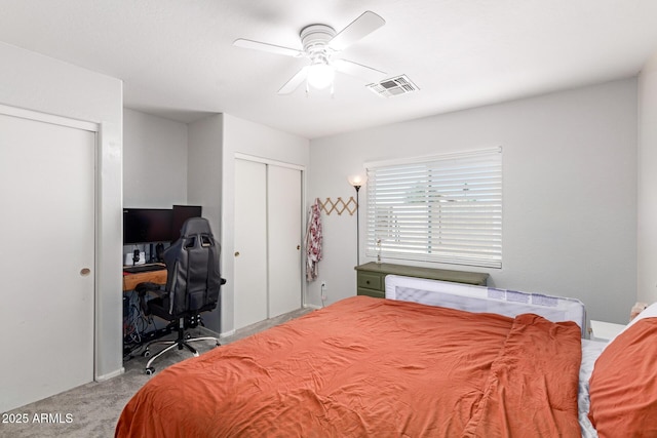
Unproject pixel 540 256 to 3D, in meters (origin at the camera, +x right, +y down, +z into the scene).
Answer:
(2.07, 0.37, 3.03)

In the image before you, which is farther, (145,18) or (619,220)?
(619,220)

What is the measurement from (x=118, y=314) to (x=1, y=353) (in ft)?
2.34

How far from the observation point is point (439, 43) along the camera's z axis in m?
2.13

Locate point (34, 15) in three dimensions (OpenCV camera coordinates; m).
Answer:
(-1.75, -1.21, 1.85)

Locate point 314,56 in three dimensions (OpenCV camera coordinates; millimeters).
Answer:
(-93, -1083, 2068)

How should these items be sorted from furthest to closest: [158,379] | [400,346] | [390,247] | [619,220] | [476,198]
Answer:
[390,247] > [476,198] > [619,220] > [400,346] > [158,379]

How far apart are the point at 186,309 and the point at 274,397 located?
6.32ft

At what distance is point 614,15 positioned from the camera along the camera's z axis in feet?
5.98

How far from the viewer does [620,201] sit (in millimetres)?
2670

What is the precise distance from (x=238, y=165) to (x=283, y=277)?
1681 mm

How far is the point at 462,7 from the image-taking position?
1766mm

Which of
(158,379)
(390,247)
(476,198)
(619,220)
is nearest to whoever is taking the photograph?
(158,379)

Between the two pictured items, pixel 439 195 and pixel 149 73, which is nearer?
pixel 149 73

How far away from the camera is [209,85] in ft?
9.24

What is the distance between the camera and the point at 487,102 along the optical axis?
321cm

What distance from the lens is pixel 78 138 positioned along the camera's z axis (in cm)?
251

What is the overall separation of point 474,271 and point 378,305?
5.07 ft

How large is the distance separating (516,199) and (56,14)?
12.8 ft

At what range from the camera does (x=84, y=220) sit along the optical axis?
254 cm

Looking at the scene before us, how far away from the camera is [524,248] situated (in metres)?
3.11

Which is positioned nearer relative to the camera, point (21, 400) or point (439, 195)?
point (21, 400)

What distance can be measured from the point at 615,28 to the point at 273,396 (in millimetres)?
2854
